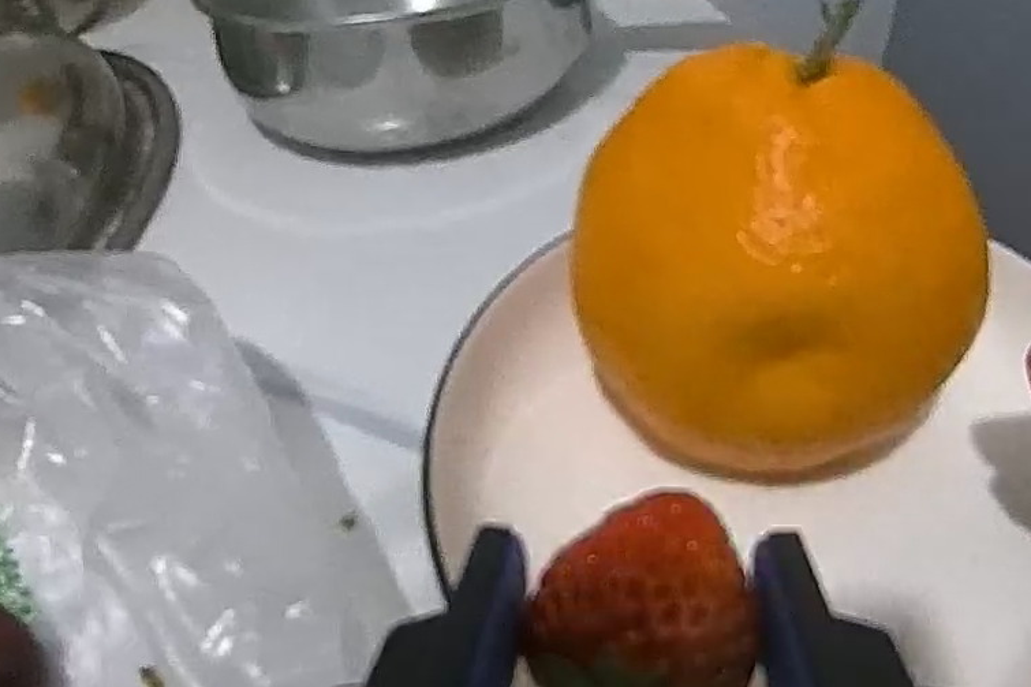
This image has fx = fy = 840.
Is the large orange at x=777, y=257 or the strawberry at x=641, y=626 wider in reality?
The large orange.
If the robot picked up the large orange at x=777, y=257, would it need to carry it left or right to reach the small pot at x=406, y=22?
Left.
Quick one: in the image, is the strawberry at x=641, y=626 right of the small pot at x=406, y=22 or left of it?
Right.
Tell me whether the large orange at x=777, y=257 needs to go down or up in the image to reach the small pot at x=406, y=22.
Up.
Which direction on screen, down or up, brings the strawberry at x=641, y=626 to the large orange at x=777, y=257?
Up.
If the small pot at x=406, y=22 were pushed to the large orange at x=777, y=257, would it move closer to the viewer or farther from the viewer?
Closer.
Is the strawberry at x=641, y=626 closer to the camera than the large orange at x=777, y=257? Answer closer if so, farther if not.
Closer.
